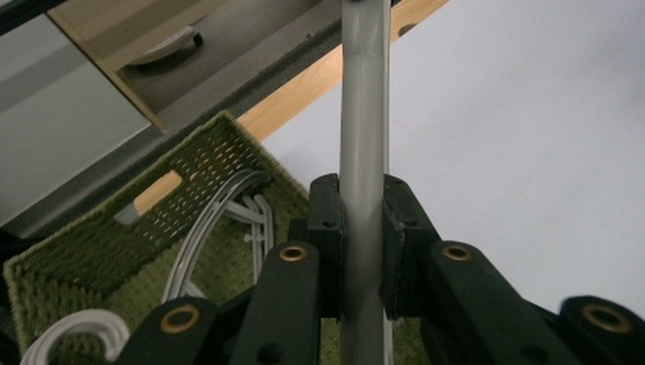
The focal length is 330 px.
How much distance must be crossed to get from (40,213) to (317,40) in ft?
4.590

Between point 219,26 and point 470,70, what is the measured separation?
5.634ft

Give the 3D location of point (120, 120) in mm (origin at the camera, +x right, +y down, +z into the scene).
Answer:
(-815, -248, 1322)

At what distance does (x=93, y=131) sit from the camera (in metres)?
1.273

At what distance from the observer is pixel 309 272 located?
6.7 cm

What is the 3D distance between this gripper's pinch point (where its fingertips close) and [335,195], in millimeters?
18

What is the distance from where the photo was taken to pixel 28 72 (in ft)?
3.431

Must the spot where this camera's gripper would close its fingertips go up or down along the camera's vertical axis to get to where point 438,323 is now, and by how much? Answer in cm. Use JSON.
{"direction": "down", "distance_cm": 2.3}

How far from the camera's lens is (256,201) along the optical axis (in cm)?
40.9

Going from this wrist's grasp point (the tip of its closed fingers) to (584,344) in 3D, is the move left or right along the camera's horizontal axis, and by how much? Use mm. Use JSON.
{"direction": "right", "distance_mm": 34}

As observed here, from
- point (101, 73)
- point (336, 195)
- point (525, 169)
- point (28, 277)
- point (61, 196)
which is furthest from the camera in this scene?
point (61, 196)

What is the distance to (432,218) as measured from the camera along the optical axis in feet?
1.219

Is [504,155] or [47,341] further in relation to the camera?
[504,155]

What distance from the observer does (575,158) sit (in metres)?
0.373

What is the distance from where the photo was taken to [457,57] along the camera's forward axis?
1.622 feet

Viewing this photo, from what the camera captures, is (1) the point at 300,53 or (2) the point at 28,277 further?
(1) the point at 300,53

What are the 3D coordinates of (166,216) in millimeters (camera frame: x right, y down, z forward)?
(-190, 42, 399)

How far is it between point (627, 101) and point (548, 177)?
0.150 meters

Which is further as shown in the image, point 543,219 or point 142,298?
point 142,298

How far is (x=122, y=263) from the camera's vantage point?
39.3cm

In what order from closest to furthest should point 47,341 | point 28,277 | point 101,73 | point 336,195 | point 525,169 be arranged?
point 336,195, point 47,341, point 28,277, point 525,169, point 101,73

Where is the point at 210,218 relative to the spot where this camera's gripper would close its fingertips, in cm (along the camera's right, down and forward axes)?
(-13.3, 3.2, 24.7)

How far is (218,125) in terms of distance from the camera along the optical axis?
0.363m

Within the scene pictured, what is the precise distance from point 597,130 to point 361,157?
429 mm

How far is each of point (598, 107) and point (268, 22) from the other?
1.670 m

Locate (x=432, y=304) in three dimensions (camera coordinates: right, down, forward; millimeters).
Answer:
(24, 27, 73)

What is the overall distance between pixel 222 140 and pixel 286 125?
0.430 ft
